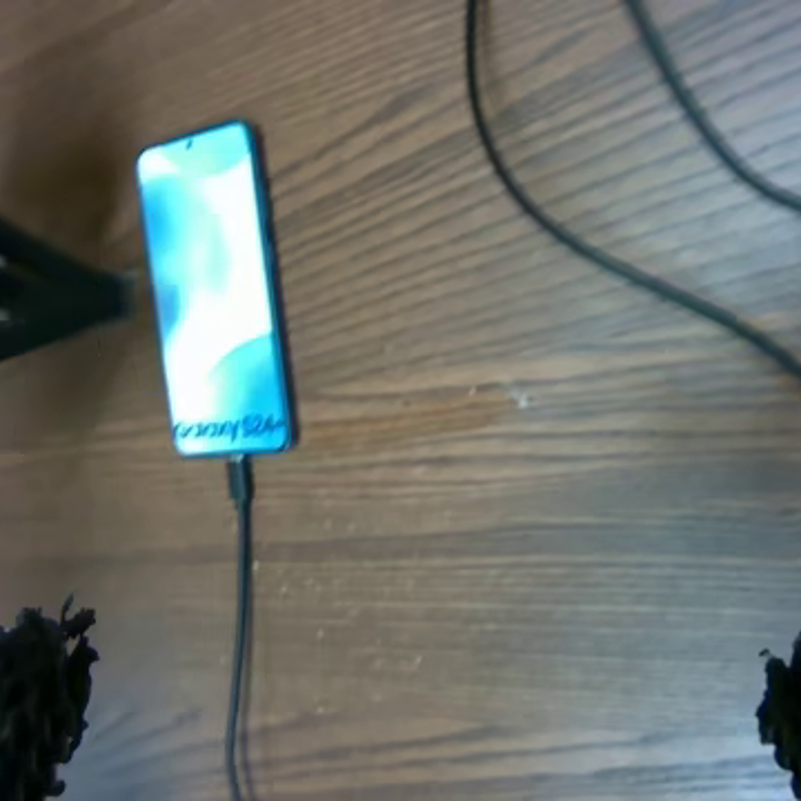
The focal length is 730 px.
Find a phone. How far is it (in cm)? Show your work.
Position in the image: (201, 170)
Opposite edges: (196, 132), (238, 452)
Size in the image = √((238 - 196)² + (452 - 132)²) = 323 px
Actual size ≈ 15.6 cm
Distance = focal length · actual size / size in the image = 730 · 15.6 / 323 = 35.3 cm
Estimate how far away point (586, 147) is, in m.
0.281
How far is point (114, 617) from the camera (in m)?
0.419
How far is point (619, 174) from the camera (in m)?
0.277
